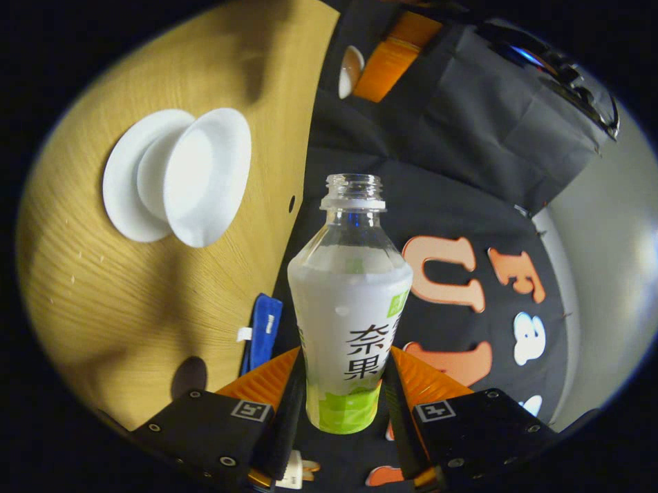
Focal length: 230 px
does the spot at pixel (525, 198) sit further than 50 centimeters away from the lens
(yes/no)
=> yes
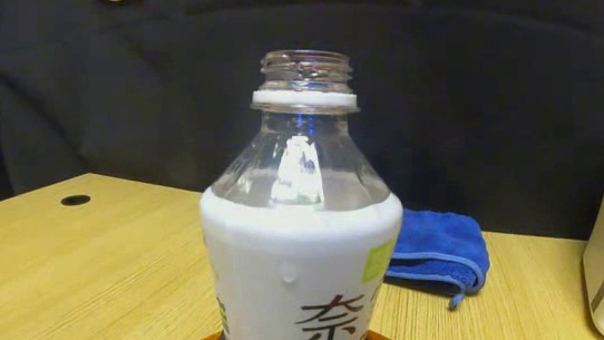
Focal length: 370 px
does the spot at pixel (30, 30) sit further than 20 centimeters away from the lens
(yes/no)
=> yes
